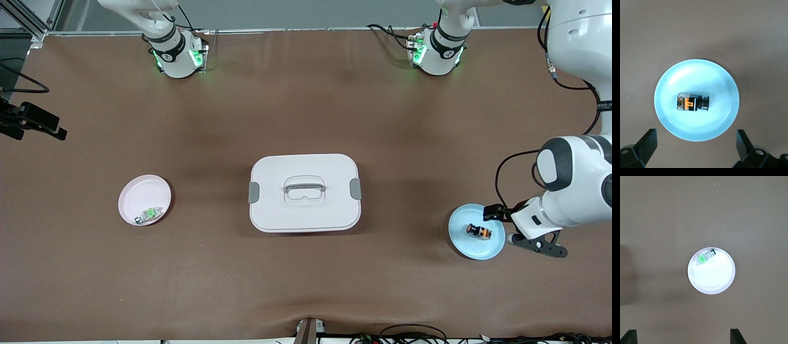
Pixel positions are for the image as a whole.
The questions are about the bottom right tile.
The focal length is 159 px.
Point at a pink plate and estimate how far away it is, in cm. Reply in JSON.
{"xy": [711, 270], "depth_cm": 63.0}
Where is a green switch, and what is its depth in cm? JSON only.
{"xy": [704, 257], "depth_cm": 59.9}
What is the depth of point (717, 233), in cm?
61.2
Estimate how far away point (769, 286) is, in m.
0.629
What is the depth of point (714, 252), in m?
0.596
